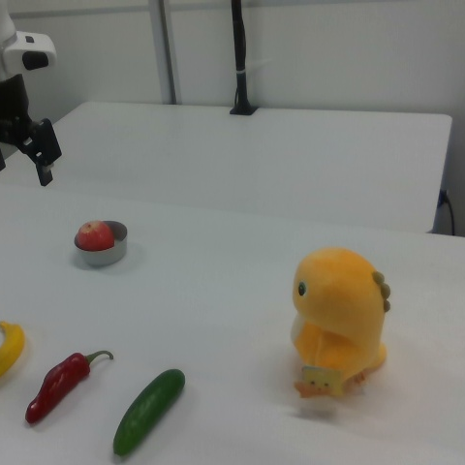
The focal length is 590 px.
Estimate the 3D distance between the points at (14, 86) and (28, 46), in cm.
5.8
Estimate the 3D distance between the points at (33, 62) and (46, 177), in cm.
17.0
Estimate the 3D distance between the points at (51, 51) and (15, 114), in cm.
9.9
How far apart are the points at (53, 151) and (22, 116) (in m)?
0.064
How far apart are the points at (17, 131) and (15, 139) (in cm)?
1.4
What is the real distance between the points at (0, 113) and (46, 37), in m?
0.120
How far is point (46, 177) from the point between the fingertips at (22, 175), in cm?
5.6
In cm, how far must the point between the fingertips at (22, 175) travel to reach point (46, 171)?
6.2
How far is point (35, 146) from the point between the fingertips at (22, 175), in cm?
7.5
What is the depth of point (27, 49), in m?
0.748
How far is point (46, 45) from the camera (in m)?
0.764
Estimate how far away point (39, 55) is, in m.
0.756
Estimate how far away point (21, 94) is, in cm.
79.3
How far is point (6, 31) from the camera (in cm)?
73.2
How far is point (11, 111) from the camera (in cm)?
78.8
